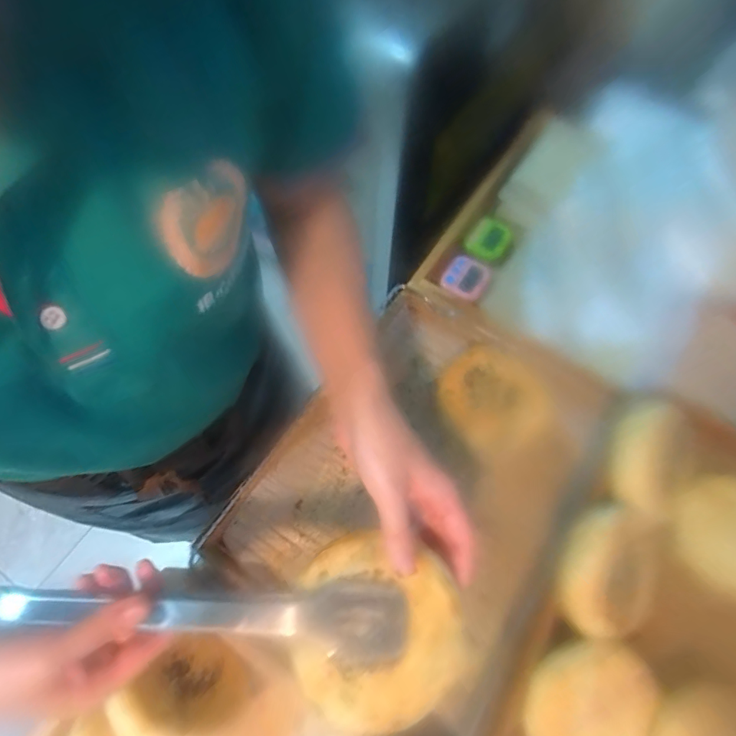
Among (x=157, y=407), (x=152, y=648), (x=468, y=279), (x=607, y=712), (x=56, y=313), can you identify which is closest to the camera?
(x=56, y=313)

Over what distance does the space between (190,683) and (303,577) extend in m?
0.178

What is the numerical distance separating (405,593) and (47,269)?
27.2 cm

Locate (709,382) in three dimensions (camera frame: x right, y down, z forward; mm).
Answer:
(491, 21, 652)

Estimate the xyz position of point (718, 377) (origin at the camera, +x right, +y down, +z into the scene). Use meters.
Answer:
(0.492, 0.014, 0.637)

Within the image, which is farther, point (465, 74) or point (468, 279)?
point (465, 74)

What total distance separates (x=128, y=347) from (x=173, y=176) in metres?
0.084

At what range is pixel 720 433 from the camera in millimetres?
445

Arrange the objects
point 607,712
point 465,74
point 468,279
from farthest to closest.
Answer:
1. point 465,74
2. point 468,279
3. point 607,712

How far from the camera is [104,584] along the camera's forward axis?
1.018ft

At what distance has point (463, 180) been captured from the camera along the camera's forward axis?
1030mm

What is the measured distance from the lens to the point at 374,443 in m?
0.312

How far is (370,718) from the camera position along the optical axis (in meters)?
0.276

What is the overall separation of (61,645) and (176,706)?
0.449ft

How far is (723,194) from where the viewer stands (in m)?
0.460

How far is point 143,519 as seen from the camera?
24.19 inches

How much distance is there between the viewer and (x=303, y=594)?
310 millimetres

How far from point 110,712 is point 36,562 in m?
1.126

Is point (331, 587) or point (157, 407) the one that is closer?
point (157, 407)

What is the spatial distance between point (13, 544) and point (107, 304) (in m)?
1.414

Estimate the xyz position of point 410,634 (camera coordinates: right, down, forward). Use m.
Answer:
(0.027, 0.172, 0.292)

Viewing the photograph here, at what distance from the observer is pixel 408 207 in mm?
1103

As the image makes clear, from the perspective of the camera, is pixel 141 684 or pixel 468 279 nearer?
pixel 141 684
